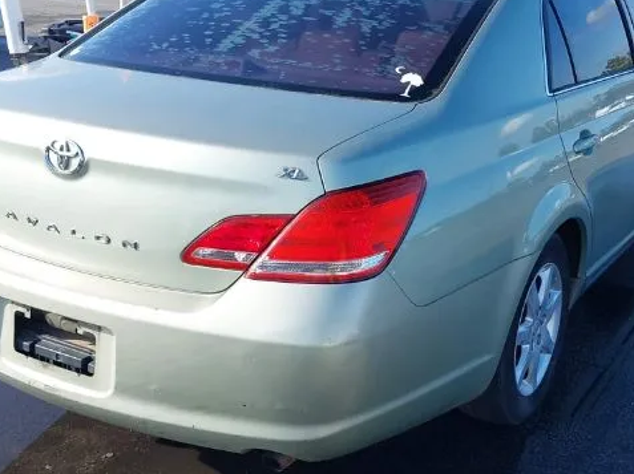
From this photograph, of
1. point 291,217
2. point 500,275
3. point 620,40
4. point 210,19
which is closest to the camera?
point 291,217

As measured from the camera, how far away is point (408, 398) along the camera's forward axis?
2667mm

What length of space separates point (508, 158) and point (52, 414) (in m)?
1.99

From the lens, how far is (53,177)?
2.70 m

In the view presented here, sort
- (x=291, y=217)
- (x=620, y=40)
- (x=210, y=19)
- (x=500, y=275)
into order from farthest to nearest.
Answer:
1. (x=620, y=40)
2. (x=210, y=19)
3. (x=500, y=275)
4. (x=291, y=217)

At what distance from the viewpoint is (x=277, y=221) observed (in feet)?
7.97

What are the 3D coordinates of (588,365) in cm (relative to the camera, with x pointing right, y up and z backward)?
(122, -58, -407)

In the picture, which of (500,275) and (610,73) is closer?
(500,275)

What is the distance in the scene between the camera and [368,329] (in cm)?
244

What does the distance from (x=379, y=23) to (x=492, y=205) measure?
0.86 m

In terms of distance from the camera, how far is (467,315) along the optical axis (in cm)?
279

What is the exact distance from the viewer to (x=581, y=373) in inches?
157

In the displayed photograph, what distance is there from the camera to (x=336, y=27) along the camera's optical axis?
3305 millimetres

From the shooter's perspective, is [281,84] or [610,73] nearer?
[281,84]

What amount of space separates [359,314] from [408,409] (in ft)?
1.45

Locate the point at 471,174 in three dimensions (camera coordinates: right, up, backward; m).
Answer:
(0.47, 0.19, -2.77)

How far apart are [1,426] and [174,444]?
663mm

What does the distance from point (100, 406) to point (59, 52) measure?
5.04 ft

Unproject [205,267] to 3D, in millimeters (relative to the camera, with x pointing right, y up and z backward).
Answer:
(-298, -83, -2507)

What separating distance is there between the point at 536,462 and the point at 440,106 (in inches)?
54.0

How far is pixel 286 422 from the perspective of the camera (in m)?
2.51

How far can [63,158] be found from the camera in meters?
2.65

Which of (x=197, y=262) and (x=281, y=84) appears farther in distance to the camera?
(x=281, y=84)
